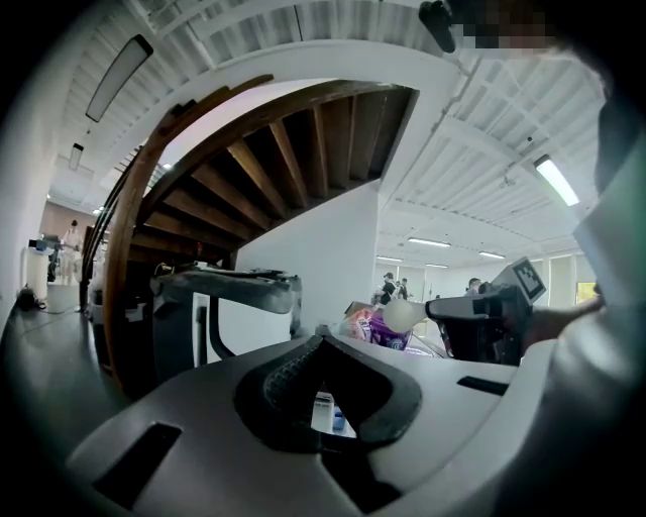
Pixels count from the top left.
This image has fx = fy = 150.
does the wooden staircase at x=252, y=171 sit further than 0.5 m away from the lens yes
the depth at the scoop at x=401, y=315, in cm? 18.7 cm
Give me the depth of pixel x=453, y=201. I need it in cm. 200.7 cm
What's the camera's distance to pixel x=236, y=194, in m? 1.145 m
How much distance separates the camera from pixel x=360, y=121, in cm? 97.1 cm
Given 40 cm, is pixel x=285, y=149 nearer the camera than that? no
